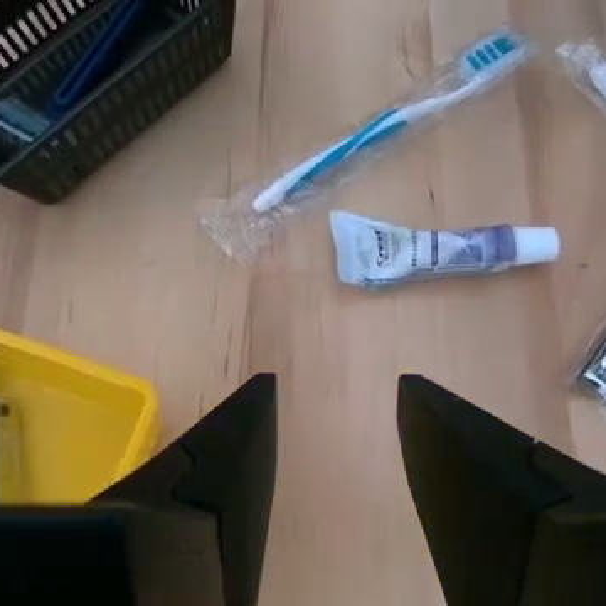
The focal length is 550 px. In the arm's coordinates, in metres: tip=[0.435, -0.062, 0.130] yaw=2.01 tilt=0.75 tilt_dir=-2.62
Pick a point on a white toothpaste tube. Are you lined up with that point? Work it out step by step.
White toothpaste tube: pixel (389, 255)
Spot straight below the gripper: (339, 472)
Gap right in the image ≈ 0.026 m
Gap up in the image ≈ 0.091 m
Image right, in the arm's axes = (cos(yaw), sin(yaw)) = (cos(2.01), sin(2.01)) = (-0.425, 0.905)
Image up, in the arm's axes = (-sin(yaw), cos(yaw)) = (-0.905, -0.425)
Move = gap right * image right + gap up * image up = 0.026 * (-0.425, 0.905) + 0.091 * (-0.905, -0.425) = (-0.093, -0.015) m
New position = tip + move = (0.435, -0.062) + (-0.093, -0.015) = (0.342, -0.077) m
Distance to move = sqrt((-0.093)^2 + (-0.015)^2) = 0.094 m
Lined up (within 0.02 m)? 0.094 >= 0.02, so no
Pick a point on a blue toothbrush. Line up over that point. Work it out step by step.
Blue toothbrush: pixel (500, 51)
Spot straight below the gripper: (339, 472)
Gap right in the image ≈ 0.089 m
Gap up in the image ≈ 0.201 m
Image right, in the arm's axes = (cos(yaw), sin(yaw)) = (cos(2.01), sin(2.01)) = (-0.425, 0.905)
Image up, in the arm's axes = (-sin(yaw), cos(yaw)) = (-0.905, -0.425)
Move = gap right * image right + gap up * image up = 0.089 * (-0.425, 0.905) + 0.201 * (-0.905, -0.425) = (-0.220, -0.005) m
New position = tip + move = (0.435, -0.062) + (-0.220, -0.005) = (0.215, -0.067) m
Distance to move = sqrt((-0.220)^2 + (-0.005)^2) = 0.220 m
Lined up already (within 0.02 m)? 0.220 >= 0.02, so no
